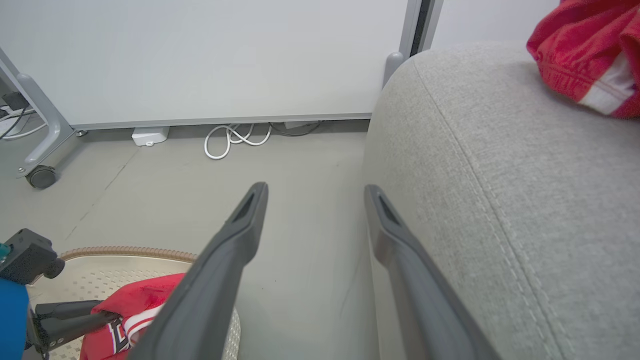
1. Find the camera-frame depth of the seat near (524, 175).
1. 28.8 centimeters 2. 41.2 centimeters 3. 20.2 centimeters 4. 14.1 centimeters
4.
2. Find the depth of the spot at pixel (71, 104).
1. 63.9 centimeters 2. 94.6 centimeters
1.
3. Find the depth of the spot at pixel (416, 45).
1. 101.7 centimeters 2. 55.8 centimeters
2.
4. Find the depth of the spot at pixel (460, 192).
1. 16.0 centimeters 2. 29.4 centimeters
1.
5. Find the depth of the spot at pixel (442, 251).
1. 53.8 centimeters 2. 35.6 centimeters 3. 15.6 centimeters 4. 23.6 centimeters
3.
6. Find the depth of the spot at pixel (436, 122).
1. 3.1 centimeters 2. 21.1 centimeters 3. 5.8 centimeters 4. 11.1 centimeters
2.
